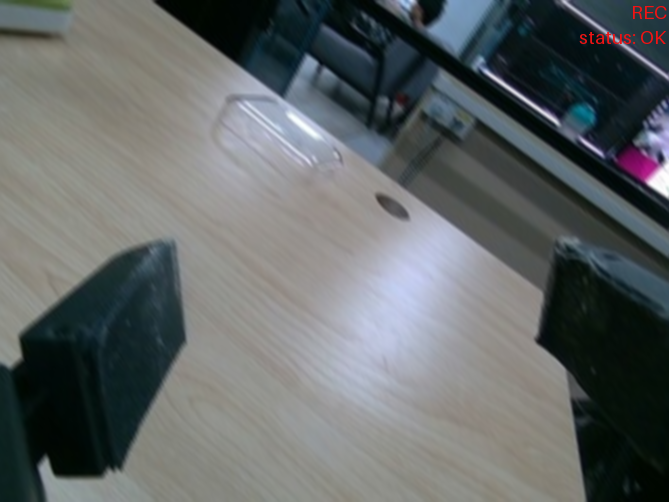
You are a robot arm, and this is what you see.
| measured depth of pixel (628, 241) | 56.2 in |
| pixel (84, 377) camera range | 2.4 in |
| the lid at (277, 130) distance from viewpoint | 18.6 in |
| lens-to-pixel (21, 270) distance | 8.8 in |
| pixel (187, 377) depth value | 8.8 in |
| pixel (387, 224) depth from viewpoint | 19.5 in |
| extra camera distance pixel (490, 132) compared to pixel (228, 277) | 46.8 in |
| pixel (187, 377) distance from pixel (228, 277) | 3.4 in |
